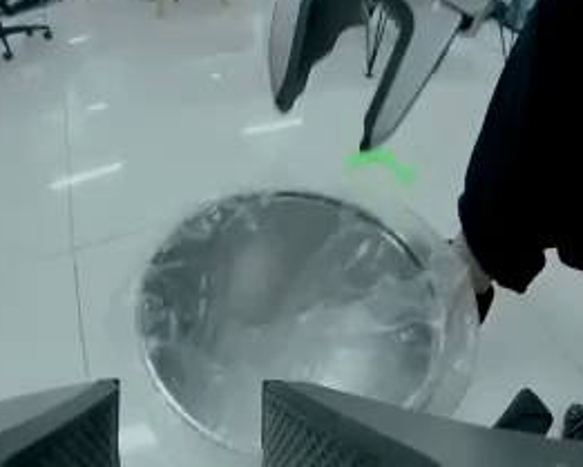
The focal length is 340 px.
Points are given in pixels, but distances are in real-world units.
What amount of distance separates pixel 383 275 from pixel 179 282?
0.19 m

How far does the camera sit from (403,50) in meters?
0.18

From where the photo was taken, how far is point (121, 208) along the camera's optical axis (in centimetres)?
70.2

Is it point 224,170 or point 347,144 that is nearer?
point 224,170

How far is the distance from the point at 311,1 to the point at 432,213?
0.69 metres

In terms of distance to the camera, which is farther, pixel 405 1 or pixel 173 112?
pixel 173 112

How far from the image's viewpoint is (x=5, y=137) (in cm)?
86.9

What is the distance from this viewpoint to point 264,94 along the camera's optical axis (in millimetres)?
1129

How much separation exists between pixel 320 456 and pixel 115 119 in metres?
1.15

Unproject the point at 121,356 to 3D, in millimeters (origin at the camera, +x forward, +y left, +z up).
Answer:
(486, 268, -208)

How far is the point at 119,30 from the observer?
170.2 cm

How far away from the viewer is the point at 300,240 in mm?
354

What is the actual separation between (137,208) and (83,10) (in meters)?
2.81

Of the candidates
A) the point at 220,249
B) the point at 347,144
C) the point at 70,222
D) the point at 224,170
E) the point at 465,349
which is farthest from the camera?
the point at 347,144

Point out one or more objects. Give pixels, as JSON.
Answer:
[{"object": "lined basket", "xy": [304, 313]}]

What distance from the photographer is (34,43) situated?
1635 millimetres

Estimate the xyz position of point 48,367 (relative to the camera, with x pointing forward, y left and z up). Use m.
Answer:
(0.441, 0.390, -0.235)

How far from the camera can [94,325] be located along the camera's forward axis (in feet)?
1.68
